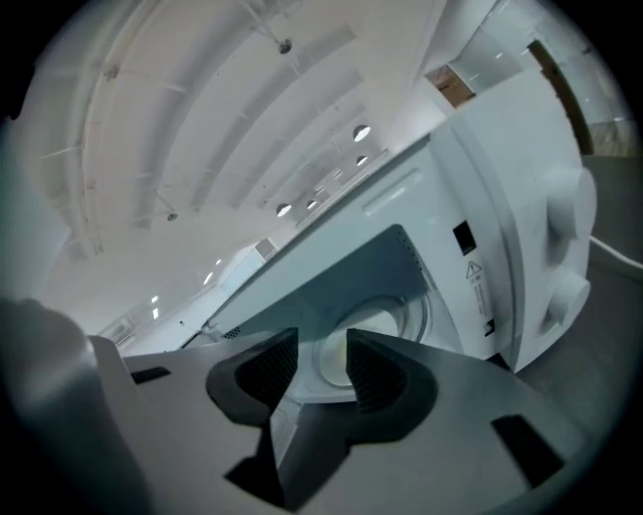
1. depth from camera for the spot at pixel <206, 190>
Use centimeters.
approx. 319.1 centimeters
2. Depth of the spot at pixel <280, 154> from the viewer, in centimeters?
approx. 393.9 centimeters
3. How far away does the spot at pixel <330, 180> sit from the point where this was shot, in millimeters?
approx. 6151 millimeters
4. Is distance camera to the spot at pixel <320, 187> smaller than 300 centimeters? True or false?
false
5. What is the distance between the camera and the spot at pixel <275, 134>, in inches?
approx. 125.4 inches
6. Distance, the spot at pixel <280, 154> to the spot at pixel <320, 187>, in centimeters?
approx. 269.5 centimeters
